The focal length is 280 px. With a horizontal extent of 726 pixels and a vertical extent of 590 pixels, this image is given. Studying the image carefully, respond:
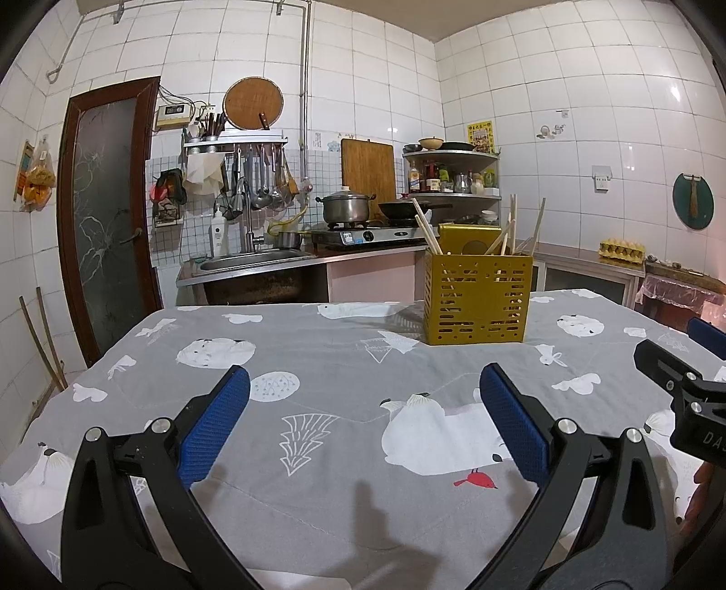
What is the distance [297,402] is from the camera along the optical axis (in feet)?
0.87

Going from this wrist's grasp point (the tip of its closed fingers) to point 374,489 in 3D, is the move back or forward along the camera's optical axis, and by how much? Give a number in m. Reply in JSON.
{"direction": "forward", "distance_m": 0.032}

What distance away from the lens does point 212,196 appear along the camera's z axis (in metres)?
1.33

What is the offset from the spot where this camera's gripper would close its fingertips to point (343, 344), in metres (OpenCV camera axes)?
(-0.028, 0.043, 0.260)

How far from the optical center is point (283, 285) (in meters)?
1.17

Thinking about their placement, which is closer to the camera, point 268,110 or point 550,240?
point 268,110

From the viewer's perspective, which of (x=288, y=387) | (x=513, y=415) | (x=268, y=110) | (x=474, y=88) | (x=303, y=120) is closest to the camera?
(x=513, y=415)

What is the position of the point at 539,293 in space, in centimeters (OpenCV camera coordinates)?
(40.8, 1.1, 55.9)

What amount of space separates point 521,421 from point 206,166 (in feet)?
4.92

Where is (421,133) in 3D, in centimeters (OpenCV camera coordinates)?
(48.4, -129.2, 204.5)

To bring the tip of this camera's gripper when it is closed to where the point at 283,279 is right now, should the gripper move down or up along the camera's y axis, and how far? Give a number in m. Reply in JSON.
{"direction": "up", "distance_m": 0.075}

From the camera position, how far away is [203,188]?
1.18m

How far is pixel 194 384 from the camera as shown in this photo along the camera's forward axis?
10.90 inches

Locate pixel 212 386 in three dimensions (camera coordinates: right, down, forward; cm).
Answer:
(-17.4, 11.3, 27.8)

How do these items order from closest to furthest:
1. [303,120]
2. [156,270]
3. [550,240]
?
1. [156,270]
2. [303,120]
3. [550,240]

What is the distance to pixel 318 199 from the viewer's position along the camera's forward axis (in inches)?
57.23

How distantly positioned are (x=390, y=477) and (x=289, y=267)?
0.97 meters

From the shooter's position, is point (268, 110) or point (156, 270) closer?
point (156, 270)

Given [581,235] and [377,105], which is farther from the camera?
[377,105]

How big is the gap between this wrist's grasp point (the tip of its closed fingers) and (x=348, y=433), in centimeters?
13.1

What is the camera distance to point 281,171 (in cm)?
148.0

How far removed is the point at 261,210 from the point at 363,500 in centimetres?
153.7

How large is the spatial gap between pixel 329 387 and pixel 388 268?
3.808ft

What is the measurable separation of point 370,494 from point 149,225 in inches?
63.20

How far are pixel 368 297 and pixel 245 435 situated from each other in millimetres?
1181

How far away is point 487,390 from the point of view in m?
0.10

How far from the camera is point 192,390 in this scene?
10.33 inches
